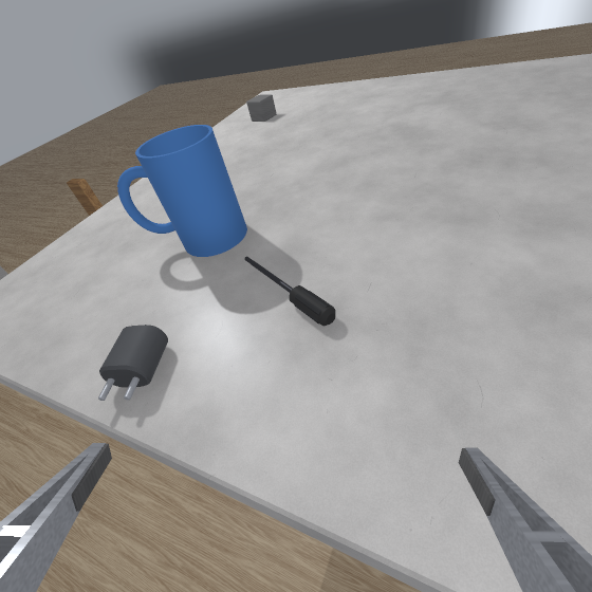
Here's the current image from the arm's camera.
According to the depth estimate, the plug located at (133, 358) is 22.9 cm from the camera.
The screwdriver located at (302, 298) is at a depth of 25.0 cm.
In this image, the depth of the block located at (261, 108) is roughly 60.4 cm.
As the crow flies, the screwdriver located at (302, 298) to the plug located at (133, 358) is 12.2 cm.
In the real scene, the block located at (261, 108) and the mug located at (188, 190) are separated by 39.2 cm, point to point.
